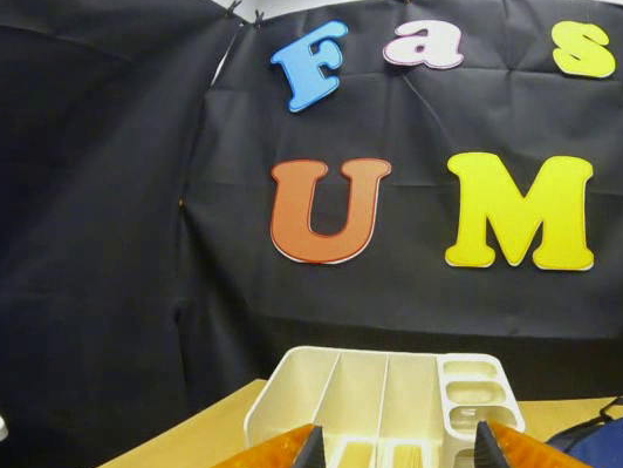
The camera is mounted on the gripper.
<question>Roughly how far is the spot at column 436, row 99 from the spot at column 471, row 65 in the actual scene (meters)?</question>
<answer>0.157 m</answer>
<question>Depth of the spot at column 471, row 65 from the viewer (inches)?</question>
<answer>32.2 in</answer>
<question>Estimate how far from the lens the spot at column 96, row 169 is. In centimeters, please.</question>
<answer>81.3 cm</answer>
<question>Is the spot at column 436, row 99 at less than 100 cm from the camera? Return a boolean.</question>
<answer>true</answer>
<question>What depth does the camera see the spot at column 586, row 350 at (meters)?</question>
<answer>0.600 m</answer>
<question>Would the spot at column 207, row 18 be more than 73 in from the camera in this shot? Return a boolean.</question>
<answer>false</answer>
